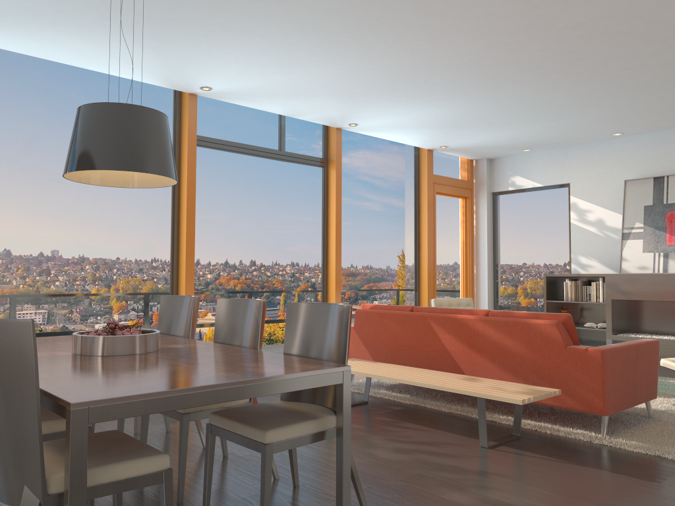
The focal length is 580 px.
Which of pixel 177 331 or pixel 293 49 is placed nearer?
pixel 177 331

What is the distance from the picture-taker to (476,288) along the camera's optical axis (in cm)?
1008

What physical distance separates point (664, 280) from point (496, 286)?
300 cm

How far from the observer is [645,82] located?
6.09 metres

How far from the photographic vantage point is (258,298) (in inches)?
287

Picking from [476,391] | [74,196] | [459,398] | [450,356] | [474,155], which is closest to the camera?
[476,391]

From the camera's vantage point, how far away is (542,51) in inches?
208

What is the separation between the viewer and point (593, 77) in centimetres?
596

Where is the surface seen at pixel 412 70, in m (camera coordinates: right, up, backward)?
(0.74, 1.76, -5.78)

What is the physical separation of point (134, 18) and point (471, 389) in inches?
150

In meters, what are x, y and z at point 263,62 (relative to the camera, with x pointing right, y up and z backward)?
(-0.71, 1.77, -5.58)

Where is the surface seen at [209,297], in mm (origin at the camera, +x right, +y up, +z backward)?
(-1497, -579, -6826)

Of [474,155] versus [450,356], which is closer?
[450,356]

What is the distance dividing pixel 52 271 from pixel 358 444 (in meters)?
3.60

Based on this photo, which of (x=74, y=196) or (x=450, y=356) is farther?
(x=74, y=196)

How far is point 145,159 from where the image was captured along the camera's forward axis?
9.41ft

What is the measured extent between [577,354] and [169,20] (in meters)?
3.97

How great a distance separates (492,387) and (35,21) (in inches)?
178

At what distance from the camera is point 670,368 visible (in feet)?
16.0

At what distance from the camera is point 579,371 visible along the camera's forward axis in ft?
12.9

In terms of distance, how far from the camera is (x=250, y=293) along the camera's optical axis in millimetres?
7215

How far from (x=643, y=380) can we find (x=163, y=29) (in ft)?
15.3

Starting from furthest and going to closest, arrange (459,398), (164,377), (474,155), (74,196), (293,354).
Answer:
(474,155), (74,196), (459,398), (293,354), (164,377)
